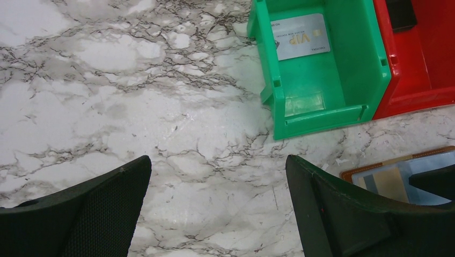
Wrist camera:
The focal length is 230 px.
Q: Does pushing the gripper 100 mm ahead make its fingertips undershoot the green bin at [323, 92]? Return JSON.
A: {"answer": true}
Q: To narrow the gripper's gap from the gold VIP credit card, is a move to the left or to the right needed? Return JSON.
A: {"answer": "right"}
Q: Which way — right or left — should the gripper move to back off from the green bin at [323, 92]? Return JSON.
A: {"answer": "left"}
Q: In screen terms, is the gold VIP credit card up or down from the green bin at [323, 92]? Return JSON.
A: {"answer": "up"}
